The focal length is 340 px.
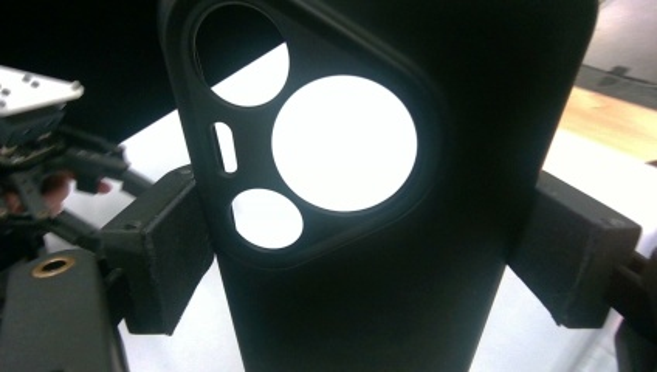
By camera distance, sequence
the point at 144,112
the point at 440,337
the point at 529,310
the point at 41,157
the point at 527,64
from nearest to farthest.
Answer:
1. the point at 527,64
2. the point at 440,337
3. the point at 529,310
4. the point at 41,157
5. the point at 144,112

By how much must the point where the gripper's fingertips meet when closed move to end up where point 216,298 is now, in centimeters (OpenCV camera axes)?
(-11.3, 9.9, 20.2)

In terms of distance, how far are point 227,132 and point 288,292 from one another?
286mm

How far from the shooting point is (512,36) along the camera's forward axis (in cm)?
6.3

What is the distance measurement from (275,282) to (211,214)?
2.4cm

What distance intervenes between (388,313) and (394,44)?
6.7 cm

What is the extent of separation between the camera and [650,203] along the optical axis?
0.912ft

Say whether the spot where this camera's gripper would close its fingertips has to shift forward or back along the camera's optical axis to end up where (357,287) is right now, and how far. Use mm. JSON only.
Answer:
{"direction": "back", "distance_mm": 25}

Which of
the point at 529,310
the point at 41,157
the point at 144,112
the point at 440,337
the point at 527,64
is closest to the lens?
the point at 527,64

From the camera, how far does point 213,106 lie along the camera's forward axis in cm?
7.2

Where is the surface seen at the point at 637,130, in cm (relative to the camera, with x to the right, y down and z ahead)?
(32.5, -5.7, 35.1)

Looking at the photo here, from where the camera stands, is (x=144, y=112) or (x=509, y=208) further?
(x=144, y=112)

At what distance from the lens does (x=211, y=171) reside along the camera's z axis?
0.078 metres

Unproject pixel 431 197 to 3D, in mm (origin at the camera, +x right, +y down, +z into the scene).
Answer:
(24, 3, 77)

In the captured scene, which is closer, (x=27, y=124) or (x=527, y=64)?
(x=527, y=64)

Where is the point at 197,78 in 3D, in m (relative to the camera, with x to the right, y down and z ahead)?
(-0.027, -0.022, 0.070)

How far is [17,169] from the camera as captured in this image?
0.841ft

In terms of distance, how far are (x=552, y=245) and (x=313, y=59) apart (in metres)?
0.065

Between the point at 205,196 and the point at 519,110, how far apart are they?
72 millimetres

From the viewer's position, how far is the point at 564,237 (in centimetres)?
7.0

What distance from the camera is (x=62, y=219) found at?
0.803ft

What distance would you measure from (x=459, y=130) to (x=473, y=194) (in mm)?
16

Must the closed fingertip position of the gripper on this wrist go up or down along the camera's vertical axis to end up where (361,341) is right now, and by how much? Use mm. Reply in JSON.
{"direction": "down", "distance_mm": 38}

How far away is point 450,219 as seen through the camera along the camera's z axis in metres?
0.079

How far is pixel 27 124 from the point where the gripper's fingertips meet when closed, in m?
0.288

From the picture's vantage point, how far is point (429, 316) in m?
0.091

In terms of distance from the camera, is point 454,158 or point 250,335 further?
point 250,335
